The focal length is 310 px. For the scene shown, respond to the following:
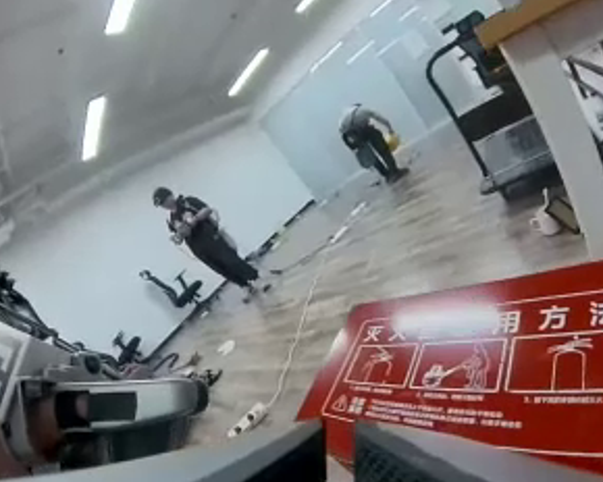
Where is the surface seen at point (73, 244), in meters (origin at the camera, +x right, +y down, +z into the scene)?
(-3.593, -0.003, 4.465)

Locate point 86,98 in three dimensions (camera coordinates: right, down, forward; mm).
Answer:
(-3127, -2082, 3983)

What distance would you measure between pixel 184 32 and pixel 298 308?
14.960ft

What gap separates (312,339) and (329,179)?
5.408 m

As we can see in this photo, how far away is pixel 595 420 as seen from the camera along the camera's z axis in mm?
118

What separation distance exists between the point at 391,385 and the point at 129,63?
17.493ft

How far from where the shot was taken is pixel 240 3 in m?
4.462

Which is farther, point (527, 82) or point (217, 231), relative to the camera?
point (217, 231)

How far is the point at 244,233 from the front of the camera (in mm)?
6195

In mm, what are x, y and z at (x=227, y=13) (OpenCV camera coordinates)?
(-1245, -3670, 4512)

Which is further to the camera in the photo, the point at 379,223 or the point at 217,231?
the point at 217,231

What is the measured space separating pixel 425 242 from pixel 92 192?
209.12 inches

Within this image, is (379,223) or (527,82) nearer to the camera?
(527,82)

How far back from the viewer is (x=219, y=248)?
3456 mm

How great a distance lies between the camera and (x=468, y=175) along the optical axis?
2.205 metres

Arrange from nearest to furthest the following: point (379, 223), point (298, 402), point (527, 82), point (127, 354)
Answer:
point (527, 82), point (298, 402), point (379, 223), point (127, 354)

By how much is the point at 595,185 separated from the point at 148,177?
242.19 inches

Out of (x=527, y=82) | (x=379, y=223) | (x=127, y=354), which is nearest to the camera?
(x=527, y=82)

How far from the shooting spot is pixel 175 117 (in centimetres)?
567.4

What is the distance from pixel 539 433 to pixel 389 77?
600.5cm

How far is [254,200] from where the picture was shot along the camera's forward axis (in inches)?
257.12

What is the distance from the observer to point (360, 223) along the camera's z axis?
3056 millimetres

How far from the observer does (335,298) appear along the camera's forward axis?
194.9 centimetres
